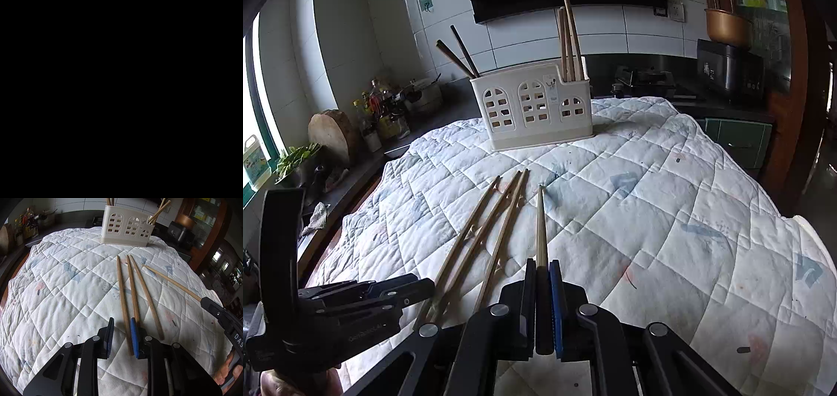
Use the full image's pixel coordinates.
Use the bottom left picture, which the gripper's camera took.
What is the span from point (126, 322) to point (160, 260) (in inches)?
10.73

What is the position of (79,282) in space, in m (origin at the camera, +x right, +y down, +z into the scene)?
(-0.084, -0.027, 0.167)

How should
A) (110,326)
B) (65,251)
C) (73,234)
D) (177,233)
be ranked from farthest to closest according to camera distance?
(177,233) → (73,234) → (65,251) → (110,326)

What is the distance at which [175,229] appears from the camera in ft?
2.275

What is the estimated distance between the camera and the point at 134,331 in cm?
9.3

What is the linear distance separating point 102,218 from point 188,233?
0.845m

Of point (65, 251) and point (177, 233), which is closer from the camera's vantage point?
point (65, 251)

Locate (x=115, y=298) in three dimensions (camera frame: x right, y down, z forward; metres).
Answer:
(-0.012, 0.003, 0.165)

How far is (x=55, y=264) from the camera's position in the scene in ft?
0.607

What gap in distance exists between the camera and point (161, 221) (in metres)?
0.875

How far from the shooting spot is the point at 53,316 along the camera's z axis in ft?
0.384

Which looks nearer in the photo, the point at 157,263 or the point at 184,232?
the point at 157,263

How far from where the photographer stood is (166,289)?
214 mm

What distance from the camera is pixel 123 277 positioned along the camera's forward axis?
0.665ft

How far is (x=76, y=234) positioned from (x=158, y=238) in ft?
1.742

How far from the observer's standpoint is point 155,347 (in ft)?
0.214

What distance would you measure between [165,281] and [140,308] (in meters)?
0.129
